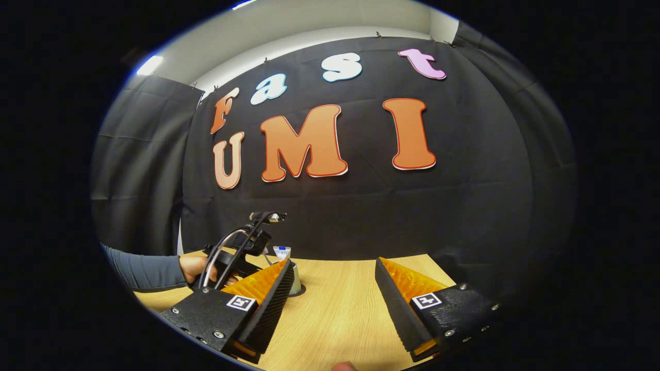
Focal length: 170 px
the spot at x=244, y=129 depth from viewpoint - 65.8 cm
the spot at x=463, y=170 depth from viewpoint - 41.8 cm
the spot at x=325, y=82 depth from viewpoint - 53.7 cm
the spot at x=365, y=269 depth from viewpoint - 48.5 cm
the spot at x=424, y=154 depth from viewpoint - 45.4 cm
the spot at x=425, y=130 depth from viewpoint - 44.3 cm
